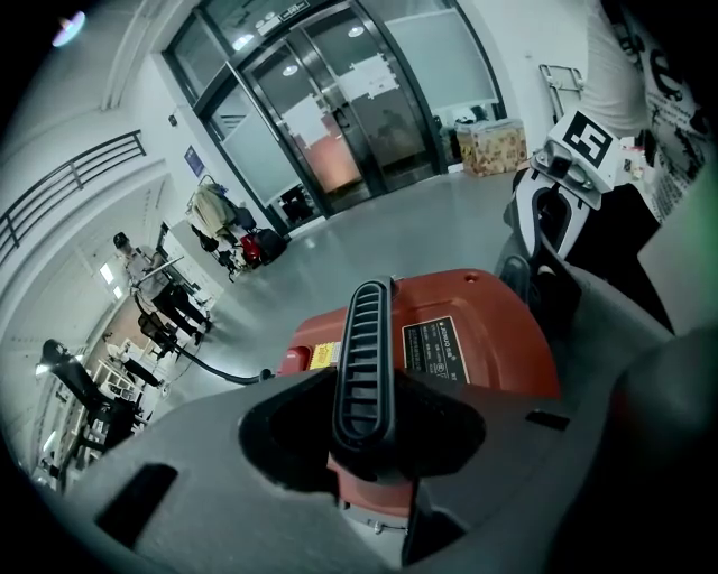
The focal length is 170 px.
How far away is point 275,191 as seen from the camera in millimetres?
2301

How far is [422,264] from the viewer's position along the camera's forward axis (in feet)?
2.885

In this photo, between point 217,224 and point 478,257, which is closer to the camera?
point 478,257

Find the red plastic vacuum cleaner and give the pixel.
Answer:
(484, 331)

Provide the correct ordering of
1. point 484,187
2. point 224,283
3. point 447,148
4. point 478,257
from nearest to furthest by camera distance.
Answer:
1. point 478,257
2. point 484,187
3. point 447,148
4. point 224,283

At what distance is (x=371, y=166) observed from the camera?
1918 mm

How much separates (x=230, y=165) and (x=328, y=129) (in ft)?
5.460

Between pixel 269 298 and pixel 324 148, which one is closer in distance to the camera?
pixel 269 298

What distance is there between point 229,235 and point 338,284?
242.2 cm

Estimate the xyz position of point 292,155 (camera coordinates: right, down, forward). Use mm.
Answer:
(-892, -1731, 1850)

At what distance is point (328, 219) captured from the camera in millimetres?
2461

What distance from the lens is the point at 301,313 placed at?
3.420 feet

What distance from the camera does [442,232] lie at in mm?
997

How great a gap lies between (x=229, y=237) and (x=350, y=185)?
2.076 m

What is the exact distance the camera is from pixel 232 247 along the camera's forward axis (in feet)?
7.883

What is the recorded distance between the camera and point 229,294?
91.48 inches

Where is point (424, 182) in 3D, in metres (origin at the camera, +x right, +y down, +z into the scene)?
(0.841, -1.318, 1.902)

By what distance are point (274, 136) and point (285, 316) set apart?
7.584ft
